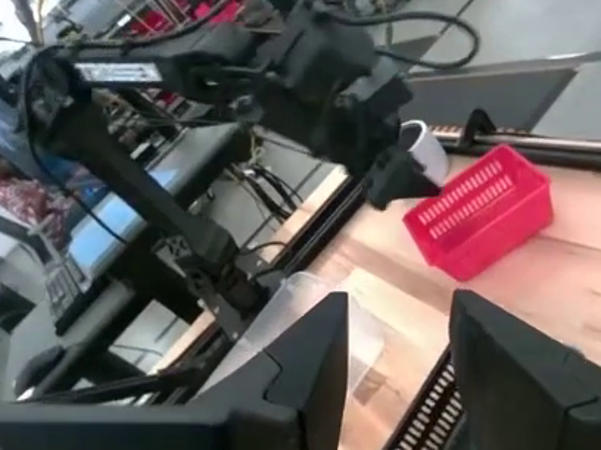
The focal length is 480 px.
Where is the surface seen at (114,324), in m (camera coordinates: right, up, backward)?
(-0.389, -0.210, -1.045)

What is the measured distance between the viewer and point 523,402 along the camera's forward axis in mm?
67

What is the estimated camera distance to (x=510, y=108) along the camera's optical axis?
2032 millimetres

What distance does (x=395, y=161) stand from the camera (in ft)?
1.451

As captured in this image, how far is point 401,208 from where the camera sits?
720 millimetres

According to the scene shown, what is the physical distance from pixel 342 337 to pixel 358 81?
37.3 centimetres

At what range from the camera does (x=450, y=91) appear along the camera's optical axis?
2.512 m

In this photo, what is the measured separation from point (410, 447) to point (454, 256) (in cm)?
19.9

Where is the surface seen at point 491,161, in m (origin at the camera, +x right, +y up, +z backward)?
(0.227, 0.076, -0.546)

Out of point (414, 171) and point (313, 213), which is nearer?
point (414, 171)

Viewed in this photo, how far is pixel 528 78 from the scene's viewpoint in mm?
2118

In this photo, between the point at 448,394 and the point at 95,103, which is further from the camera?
the point at 95,103

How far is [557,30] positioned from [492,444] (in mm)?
2717

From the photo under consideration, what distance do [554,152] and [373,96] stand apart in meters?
0.264

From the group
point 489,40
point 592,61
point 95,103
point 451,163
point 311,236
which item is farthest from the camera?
point 489,40

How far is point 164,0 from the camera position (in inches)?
143.36

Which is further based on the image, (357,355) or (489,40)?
(489,40)

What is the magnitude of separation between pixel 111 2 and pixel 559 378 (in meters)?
4.089

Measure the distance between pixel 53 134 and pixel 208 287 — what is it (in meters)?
0.285

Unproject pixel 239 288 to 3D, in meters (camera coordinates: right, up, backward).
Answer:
(-0.090, -0.097, -0.735)

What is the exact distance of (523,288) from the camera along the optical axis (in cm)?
46.3

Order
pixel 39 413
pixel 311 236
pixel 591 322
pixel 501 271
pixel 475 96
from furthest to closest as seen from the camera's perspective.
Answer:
pixel 475 96, pixel 311 236, pixel 501 271, pixel 591 322, pixel 39 413

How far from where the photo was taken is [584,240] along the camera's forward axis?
452 millimetres
